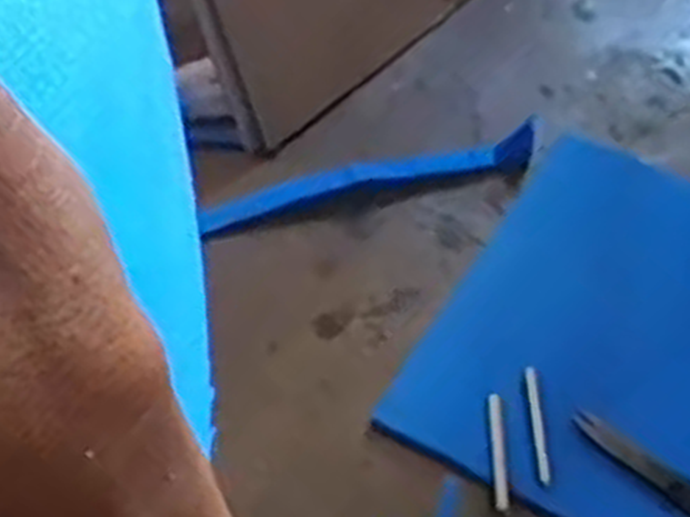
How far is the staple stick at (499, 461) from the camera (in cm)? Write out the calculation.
Opposite edges: (494, 393), (502, 513)
Real size ~ 11.0 cm
Size in the image = sqrt((502 - 494)**2 + (513 - 393)**2) = 120 px
Focal length ~ 1170 px
Distance = focal length * real size / size in the image = 1170 * 11.0 / 120 = 107.2 cm
